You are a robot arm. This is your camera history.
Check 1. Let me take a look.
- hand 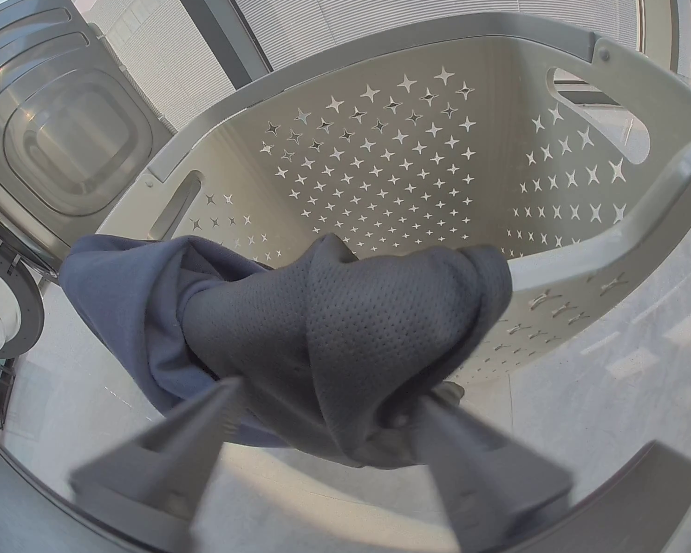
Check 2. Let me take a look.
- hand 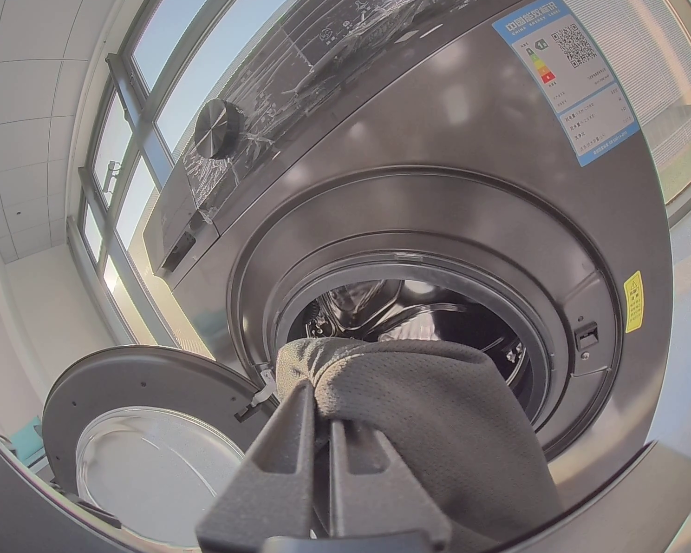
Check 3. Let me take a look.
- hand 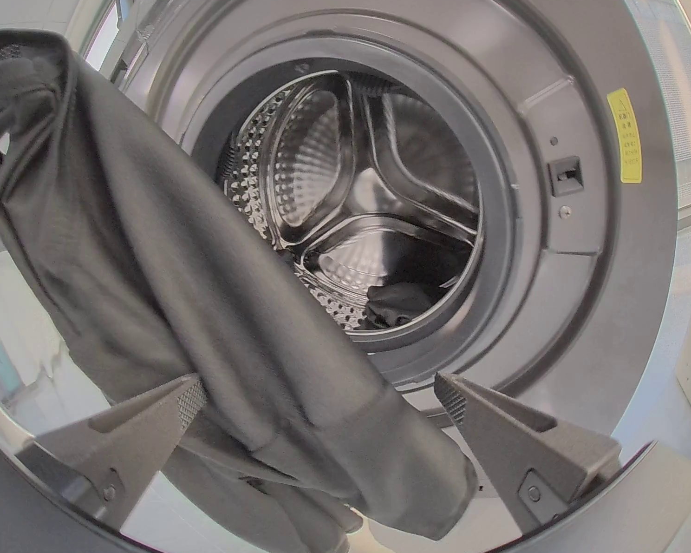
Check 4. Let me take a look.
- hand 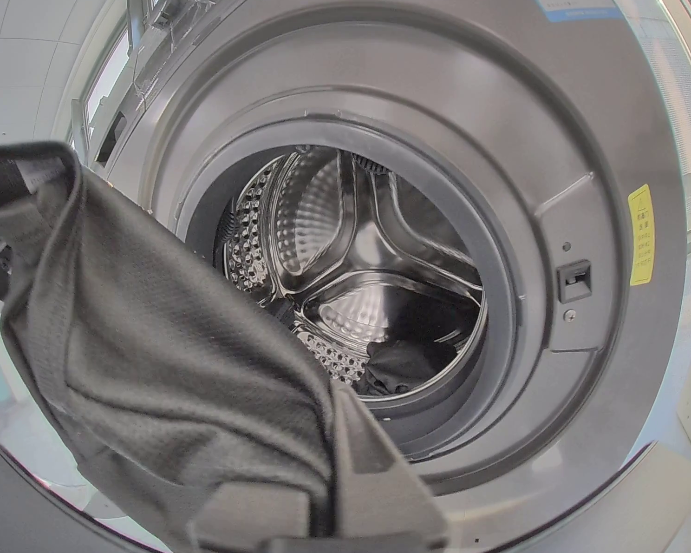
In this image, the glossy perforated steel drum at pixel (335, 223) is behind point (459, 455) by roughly 28.0 cm.
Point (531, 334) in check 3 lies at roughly 15.6 cm from the camera.
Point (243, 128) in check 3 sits 21.9 cm from the camera.
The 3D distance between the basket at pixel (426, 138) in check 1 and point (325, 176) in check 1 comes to 13.8 cm.
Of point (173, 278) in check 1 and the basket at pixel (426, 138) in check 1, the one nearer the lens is point (173, 278) in check 1.
